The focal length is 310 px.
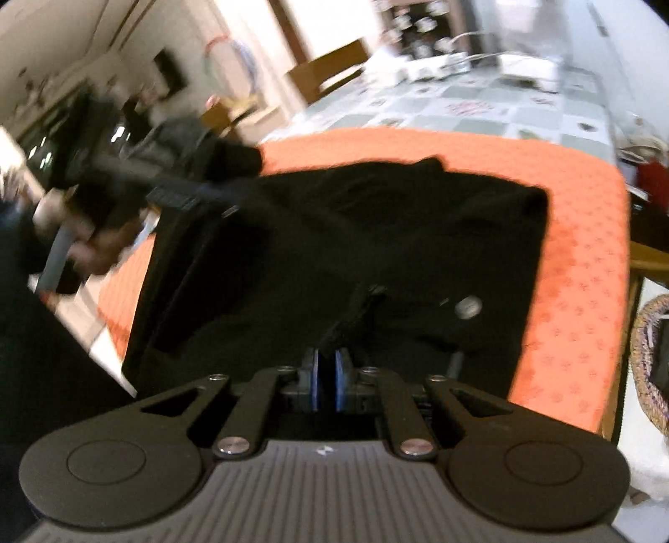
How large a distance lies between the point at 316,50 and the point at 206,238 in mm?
1325

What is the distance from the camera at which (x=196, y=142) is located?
800 mm

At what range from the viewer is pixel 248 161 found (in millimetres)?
584

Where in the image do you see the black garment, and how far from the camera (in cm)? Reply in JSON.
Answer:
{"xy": [376, 234], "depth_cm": 32.8}

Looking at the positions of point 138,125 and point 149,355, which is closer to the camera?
point 149,355

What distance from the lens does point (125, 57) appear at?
10.983 feet

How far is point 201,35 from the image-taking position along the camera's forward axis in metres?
2.445

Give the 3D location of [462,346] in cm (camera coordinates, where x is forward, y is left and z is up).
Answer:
(21.9, -9.8, -5.7)

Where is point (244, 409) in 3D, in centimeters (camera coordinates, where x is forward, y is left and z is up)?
(6.9, 2.2, -3.4)

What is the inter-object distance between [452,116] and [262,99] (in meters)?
2.944

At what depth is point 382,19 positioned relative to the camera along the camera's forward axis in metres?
0.741

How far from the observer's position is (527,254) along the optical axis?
9.36 inches

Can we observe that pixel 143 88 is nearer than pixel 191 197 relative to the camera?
No

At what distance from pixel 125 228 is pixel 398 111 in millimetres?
597

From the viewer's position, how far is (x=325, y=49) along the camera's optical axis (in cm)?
117.7

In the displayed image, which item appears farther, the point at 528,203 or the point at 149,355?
the point at 149,355

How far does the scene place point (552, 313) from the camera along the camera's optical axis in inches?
8.88

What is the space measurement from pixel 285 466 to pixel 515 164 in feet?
1.509
